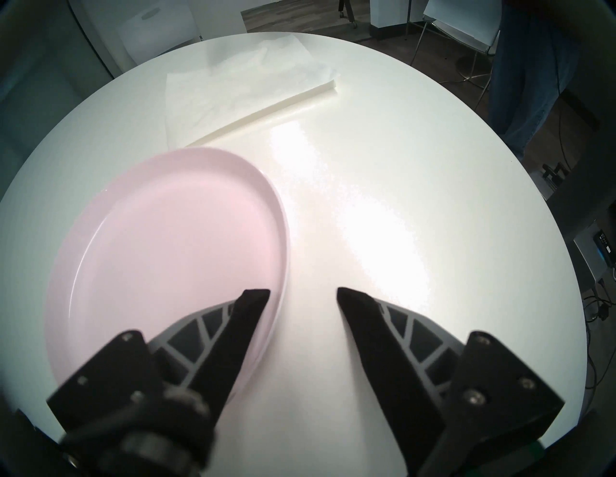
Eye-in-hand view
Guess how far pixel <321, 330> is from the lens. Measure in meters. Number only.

0.111

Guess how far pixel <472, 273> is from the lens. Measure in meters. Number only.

0.110

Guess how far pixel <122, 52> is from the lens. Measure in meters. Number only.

1.165

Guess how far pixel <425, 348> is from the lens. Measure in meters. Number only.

0.073

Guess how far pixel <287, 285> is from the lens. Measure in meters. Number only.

0.124

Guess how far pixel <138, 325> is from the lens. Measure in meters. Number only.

0.127

